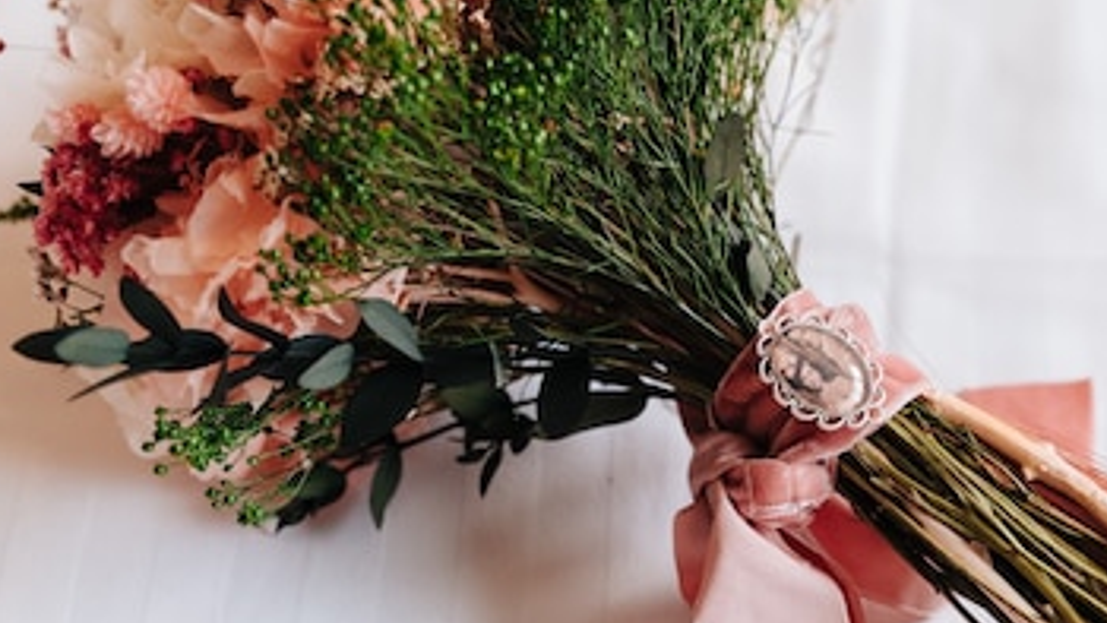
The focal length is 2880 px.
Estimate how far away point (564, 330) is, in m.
0.90
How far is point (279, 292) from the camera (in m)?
0.84
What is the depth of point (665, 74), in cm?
88.6
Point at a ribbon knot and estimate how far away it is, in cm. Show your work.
Location: (760, 482)
Edges: (694, 456), (823, 501)
Span in pixels = √((823 - 694)² + (501 - 456)²) = 137 px
Actual span ≈ 4.3 cm
Depth = focal length · actual span / span in pixels = 2880 · 4.3 / 137 = 90.4 cm
